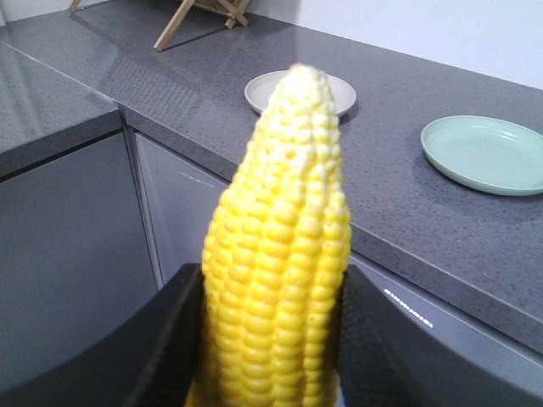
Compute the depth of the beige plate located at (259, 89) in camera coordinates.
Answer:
32.2 in
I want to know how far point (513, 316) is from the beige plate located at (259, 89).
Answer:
22.5 in
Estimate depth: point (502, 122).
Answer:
27.4 in
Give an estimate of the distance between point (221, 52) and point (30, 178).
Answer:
20.3 in
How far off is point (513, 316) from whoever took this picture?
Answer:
17.4 in
